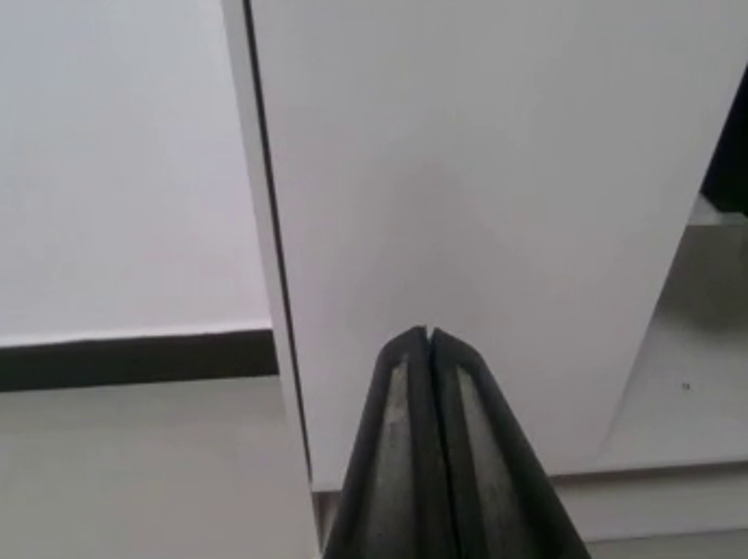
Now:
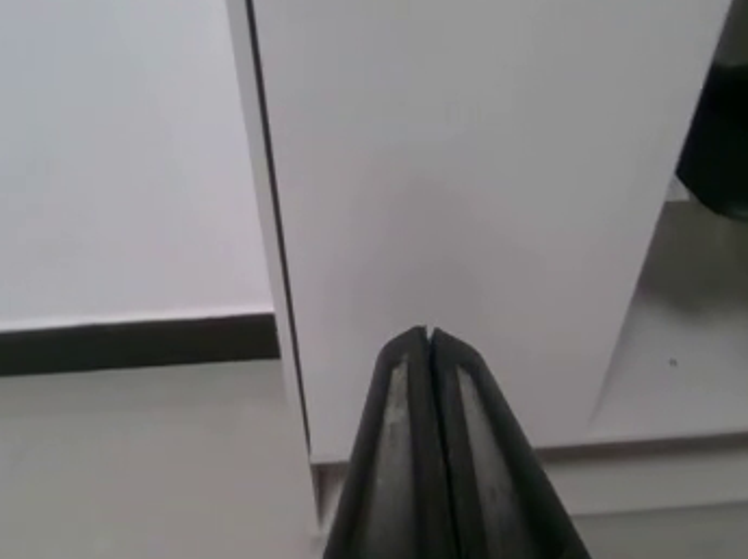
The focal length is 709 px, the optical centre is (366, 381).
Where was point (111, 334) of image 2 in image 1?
[106, 350]
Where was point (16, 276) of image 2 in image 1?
[7, 291]
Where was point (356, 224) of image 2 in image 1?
[360, 251]
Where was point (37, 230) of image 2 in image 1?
[29, 245]
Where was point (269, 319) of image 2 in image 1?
[268, 335]
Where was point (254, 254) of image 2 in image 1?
[253, 269]
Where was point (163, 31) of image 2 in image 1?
[159, 41]
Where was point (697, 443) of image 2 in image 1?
[708, 465]
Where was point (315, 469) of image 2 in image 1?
[316, 495]
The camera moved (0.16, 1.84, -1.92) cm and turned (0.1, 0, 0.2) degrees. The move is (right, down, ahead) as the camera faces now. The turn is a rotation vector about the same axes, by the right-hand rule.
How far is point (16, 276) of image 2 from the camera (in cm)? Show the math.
Same point in image 1: (7, 291)
Lens distortion: small
Without the rotation = (7, 291) rotated by (-0.1, 0, -0.2) degrees = (7, 294)
Parallax in y = 294 - 276 = 18 px
Pixels from centre = 294 - 381 = -87 px
Depth = (focal length * move down - pixels from centre * move ahead) / parallax = (709 * 1.84 - (-87) * (-1.92)) / 18 = (1304.56 - 167.04) / 18 = 1137.52 / 18 = 63.2 cm
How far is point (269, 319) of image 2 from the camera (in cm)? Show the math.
Same point in image 1: (268, 335)
Lens distortion: small
Without the rotation = (268, 335) rotated by (-0.1, 0, -0.2) degrees = (268, 337)
Parallax in y = 337 - 319 = 18 px
Pixels from centre = 337 - 381 = -44 px
Depth = (focal length * move down - pixels from centre * move ahead) / parallax = (709 * 1.84 - (-44) * (-1.92)) / 18 = (1304.56 - 84.48) / 18 = 1220.08 / 18 = 67.8 cm
